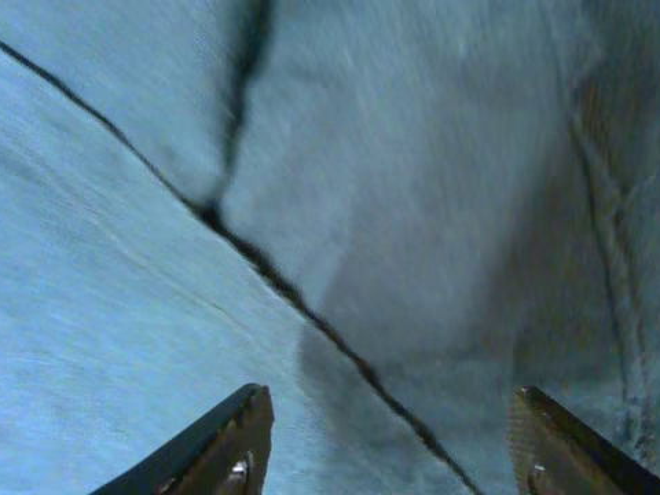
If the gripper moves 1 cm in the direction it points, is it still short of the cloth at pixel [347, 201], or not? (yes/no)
Yes.
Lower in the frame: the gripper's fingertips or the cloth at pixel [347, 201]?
In the frame, the gripper's fingertips appear lower than the cloth at pixel [347, 201].
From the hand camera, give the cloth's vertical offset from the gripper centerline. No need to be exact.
You need 4 cm up.
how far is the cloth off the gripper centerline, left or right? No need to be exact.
From here, 1 cm left.
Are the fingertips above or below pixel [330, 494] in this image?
The fingertips appear above pixel [330, 494] in the image.
